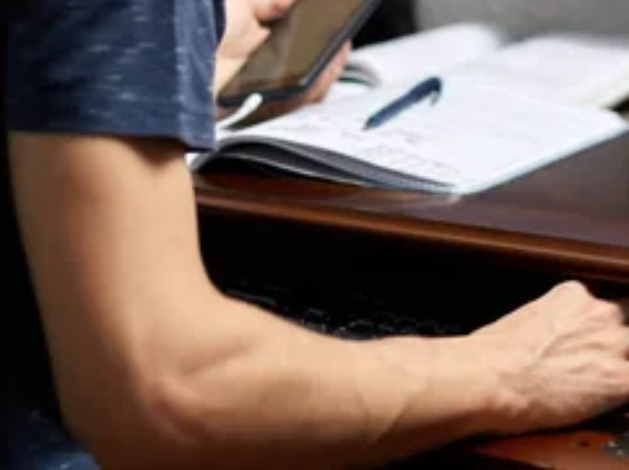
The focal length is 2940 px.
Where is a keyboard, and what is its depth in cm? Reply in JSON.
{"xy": [344, 312], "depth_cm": 197.6}
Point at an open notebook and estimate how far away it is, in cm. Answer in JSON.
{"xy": [463, 118], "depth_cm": 218.5}
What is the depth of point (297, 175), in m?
2.07
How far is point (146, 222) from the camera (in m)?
1.62
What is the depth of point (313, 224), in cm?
196.9
